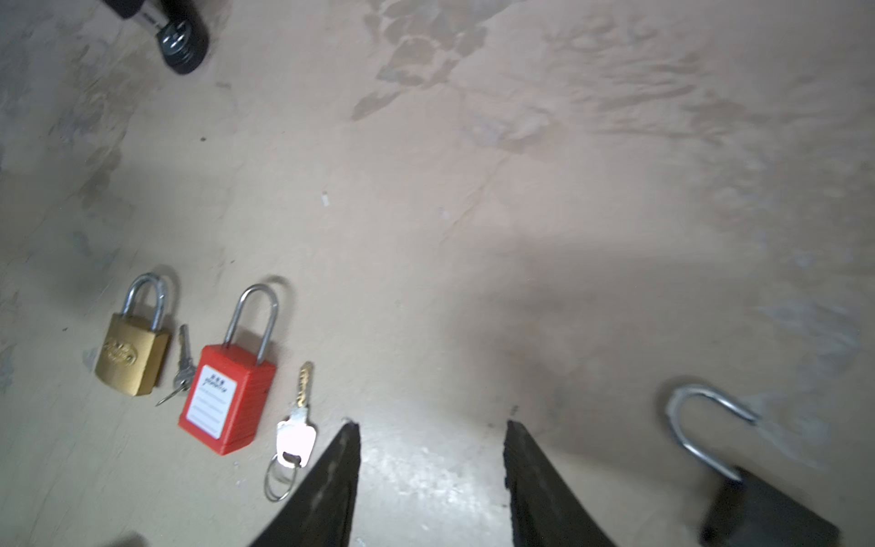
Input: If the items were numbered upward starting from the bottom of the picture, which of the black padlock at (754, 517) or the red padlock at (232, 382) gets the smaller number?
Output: The black padlock
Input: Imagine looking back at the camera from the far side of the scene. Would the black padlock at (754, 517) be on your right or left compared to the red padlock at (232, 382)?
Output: Left
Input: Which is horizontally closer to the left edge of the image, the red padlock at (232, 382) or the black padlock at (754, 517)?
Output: The red padlock
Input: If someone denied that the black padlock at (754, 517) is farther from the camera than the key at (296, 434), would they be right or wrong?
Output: Right
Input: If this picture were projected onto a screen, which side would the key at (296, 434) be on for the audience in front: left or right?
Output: Left
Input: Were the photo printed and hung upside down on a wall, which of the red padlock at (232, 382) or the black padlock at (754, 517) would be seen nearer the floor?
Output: The red padlock
